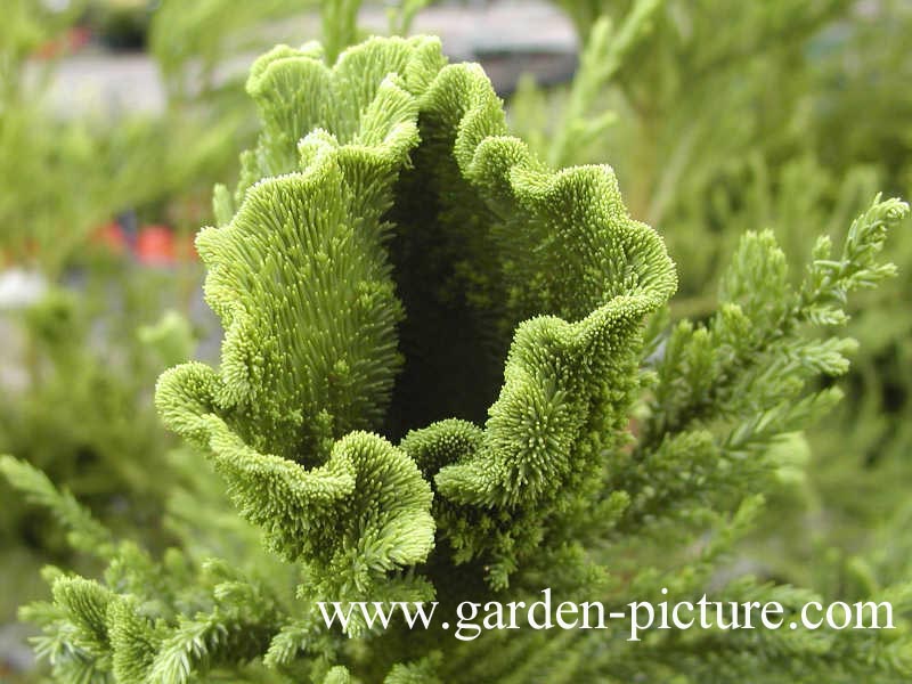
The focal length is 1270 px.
The spot at (507, 225) is how far from the camera in inches? A rough figure will do.
Depth: 11 inches.
Give the 3D distance separating the spot at (274, 431) and the spot at (507, 225). I need it in inches. A rough figure will do.
Roughly 3 inches.
I need to know: is the spot at (479, 293) over 24 inches from the camera? (yes/no)
No
